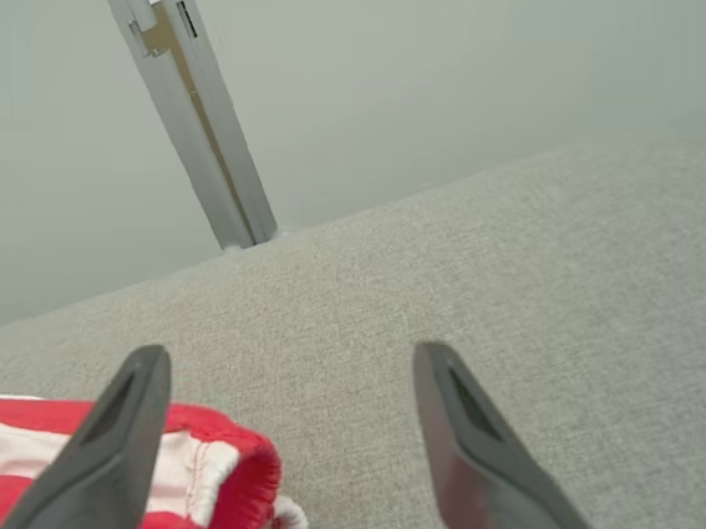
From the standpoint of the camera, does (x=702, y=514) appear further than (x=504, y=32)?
No

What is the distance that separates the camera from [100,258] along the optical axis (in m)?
0.71

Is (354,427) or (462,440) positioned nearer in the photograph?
(462,440)

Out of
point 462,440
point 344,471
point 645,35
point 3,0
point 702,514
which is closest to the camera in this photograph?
point 462,440

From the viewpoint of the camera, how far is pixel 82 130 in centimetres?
64.1

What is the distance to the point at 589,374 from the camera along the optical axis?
0.767 feet

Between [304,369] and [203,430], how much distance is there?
3.89 inches

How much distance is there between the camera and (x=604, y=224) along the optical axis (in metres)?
0.32

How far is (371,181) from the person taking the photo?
2.343ft

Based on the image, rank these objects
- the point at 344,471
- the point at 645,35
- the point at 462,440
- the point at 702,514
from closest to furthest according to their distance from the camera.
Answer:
the point at 462,440
the point at 702,514
the point at 344,471
the point at 645,35

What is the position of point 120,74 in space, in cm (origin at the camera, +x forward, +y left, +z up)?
(62.3, 24.0, 19.7)

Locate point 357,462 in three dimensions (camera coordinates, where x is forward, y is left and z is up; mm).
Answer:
(221, -2, -72)

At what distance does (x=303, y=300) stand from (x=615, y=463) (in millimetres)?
174

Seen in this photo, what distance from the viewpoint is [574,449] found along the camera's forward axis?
0.680ft

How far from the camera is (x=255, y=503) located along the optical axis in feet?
0.56

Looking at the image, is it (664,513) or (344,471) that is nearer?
(664,513)

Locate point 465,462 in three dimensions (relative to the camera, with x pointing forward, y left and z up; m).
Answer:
(0.084, -0.015, -0.027)

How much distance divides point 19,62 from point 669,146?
0.58 m

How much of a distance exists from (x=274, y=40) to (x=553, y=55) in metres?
0.28

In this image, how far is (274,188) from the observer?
0.71 metres

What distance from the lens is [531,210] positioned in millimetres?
354

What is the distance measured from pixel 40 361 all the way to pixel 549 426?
29.0 centimetres

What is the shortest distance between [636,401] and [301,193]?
0.54 metres
